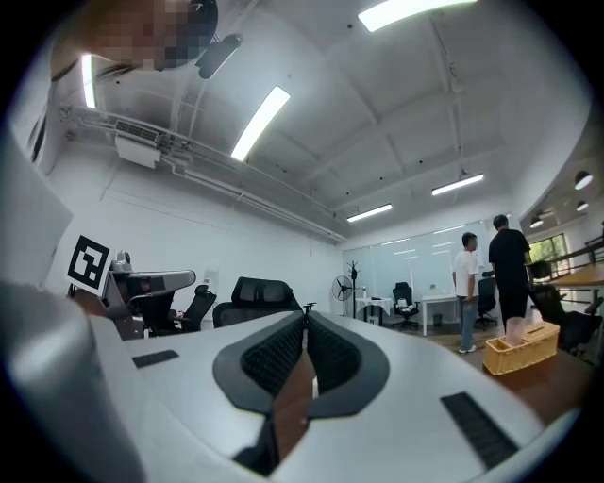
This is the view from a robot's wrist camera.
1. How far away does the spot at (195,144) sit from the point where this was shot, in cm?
The depth is 177.7 cm.
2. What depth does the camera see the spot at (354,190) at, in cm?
The depth is 381.4 cm.
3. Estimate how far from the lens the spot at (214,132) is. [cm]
Roughly 199.6 cm.
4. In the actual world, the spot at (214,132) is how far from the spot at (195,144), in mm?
Roughly 480 mm.
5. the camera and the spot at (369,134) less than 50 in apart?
No
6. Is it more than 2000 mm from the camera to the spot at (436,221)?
Yes
